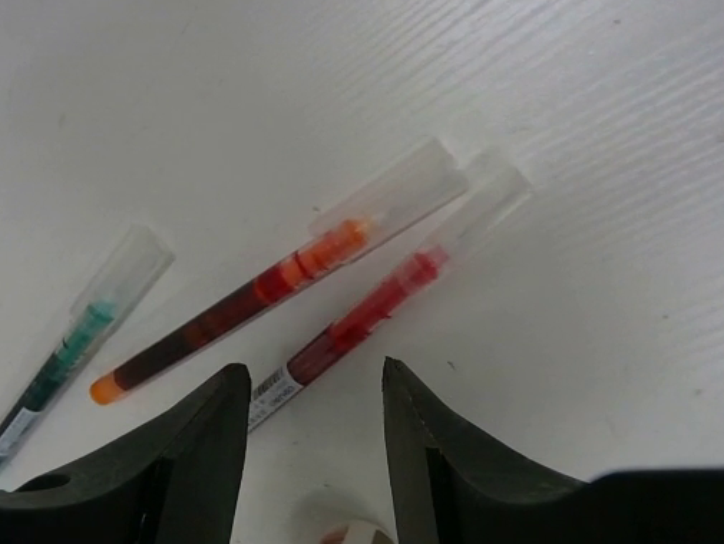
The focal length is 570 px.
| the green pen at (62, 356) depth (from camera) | 18.9 centimetres. |
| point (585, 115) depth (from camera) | 14.2 centimetres. |
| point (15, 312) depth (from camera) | 19.5 centimetres. |
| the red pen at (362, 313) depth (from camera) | 16.1 centimetres. |
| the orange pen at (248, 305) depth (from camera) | 16.8 centimetres. |
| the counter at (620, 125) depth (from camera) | 14.1 centimetres. |
